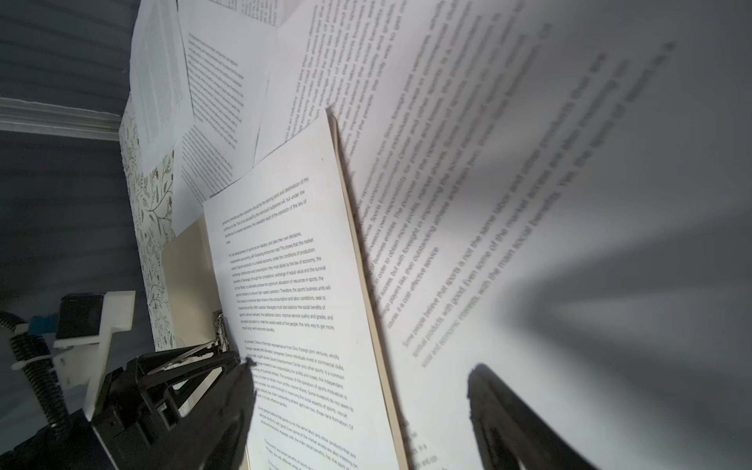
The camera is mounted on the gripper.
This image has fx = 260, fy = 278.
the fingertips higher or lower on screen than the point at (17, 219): Lower.
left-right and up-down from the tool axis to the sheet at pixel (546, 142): 66 mm right / 71 mm up.
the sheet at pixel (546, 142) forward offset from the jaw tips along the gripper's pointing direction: 33 mm.
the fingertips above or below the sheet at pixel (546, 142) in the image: Below.
